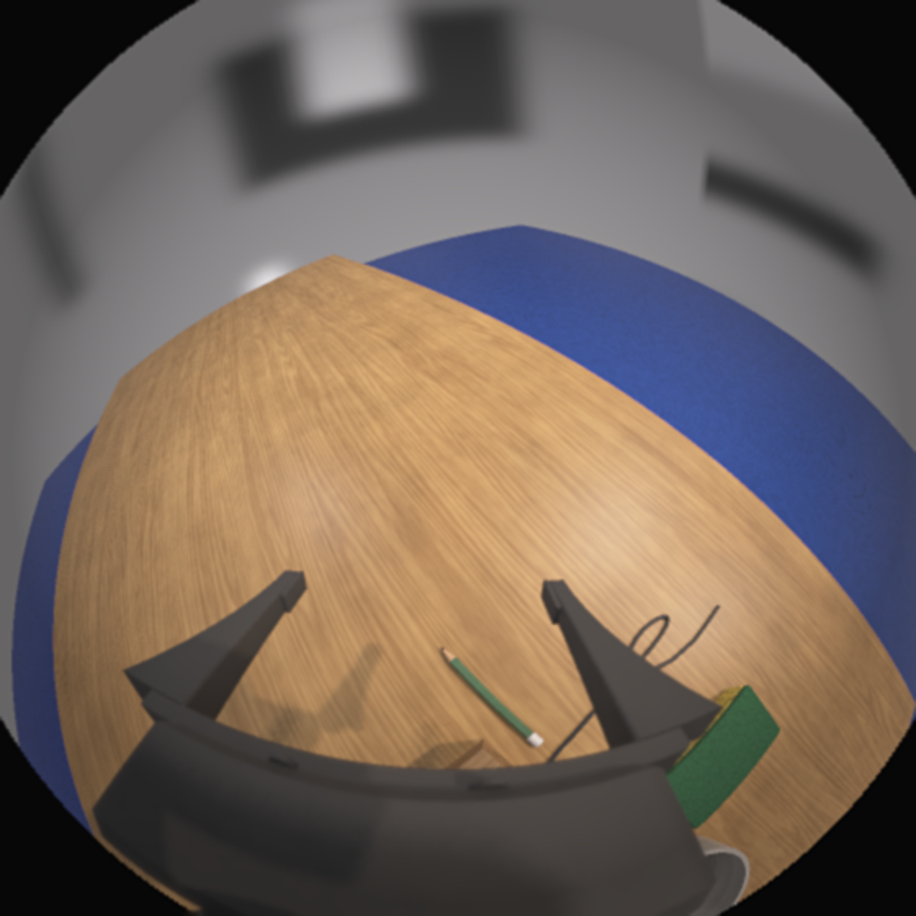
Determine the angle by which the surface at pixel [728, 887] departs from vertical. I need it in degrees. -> 1
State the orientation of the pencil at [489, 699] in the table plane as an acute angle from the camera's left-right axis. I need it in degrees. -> 49
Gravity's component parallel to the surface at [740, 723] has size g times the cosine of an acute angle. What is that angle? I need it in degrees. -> 90
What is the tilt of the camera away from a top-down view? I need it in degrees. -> 40
